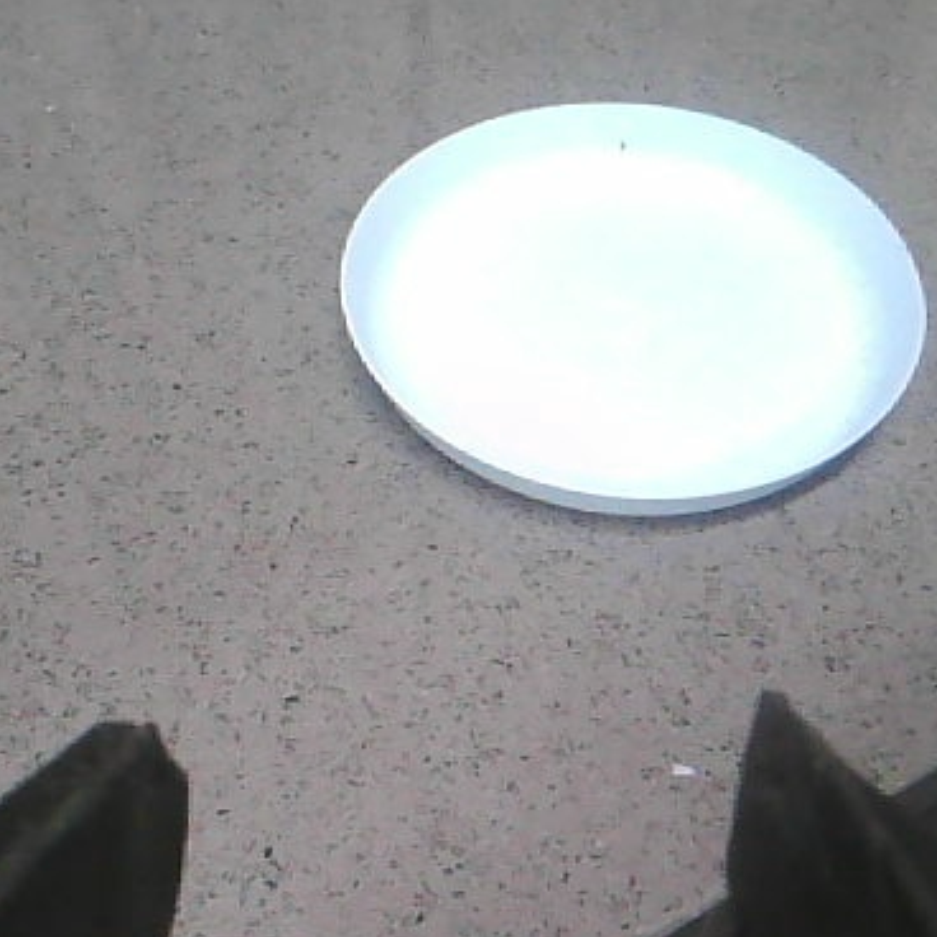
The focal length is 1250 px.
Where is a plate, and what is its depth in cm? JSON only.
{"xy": [630, 306], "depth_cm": 40.4}
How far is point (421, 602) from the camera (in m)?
0.337
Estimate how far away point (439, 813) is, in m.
0.301
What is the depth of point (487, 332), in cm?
39.7
